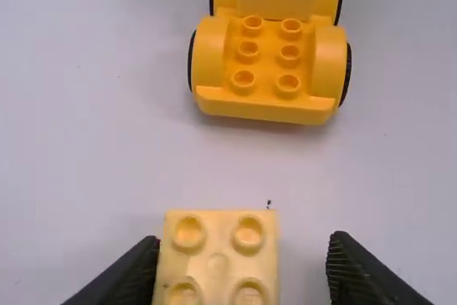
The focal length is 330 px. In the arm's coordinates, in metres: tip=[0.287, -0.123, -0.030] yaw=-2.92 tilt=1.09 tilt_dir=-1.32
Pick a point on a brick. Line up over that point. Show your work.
Brick: at (217, 274)
Spot straight below the gripper: (245, 253)
Error right in the image ≈ -0.007 m
Error up in the image ≈ -0.008 m
Image right, in the arm's axes = (cos(yaw), sin(yaw)) = (cos(-2.92), sin(-2.92)) = (-0.976, -0.220)
Image up, in the arm's axes = (-sin(yaw), cos(yaw)) = (0.220, -0.976)
Move = error right × image right + error up × image up = -0.007 × (-0.976, -0.220) + (-0.008) × (0.220, -0.976) = (0.005, 0.009) m
Goal = tip + move = (0.287, -0.123) + (0.005, 0.009) = (0.292, -0.114) m
Length of the move = √(0.005² + 0.009²) = 0.010 m
Already lined up (within 0.02 m)? 0.010 < 0.02, so yes
